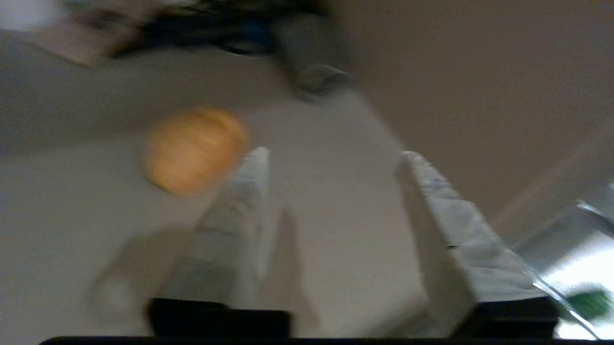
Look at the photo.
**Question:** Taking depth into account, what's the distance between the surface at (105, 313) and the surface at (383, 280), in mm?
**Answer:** 237 millimeters

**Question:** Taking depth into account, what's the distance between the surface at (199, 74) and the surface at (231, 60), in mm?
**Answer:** 49 millimeters

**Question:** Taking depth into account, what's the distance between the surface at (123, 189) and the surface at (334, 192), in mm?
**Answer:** 209 millimeters

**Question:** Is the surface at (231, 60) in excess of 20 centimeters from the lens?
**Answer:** yes

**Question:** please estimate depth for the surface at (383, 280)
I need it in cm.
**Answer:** 29.8 centimeters

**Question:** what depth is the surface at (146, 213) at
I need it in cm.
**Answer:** 29.1 centimeters

